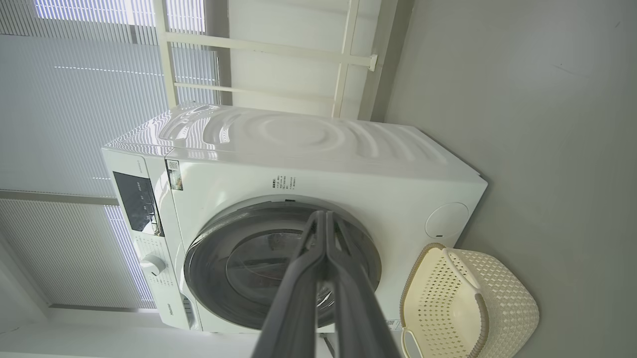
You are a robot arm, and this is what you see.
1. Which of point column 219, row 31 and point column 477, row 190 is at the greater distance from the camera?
point column 219, row 31
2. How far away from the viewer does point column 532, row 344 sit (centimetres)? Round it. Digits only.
42
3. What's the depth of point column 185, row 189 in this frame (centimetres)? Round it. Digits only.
47
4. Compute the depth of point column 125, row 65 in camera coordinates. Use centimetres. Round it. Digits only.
114
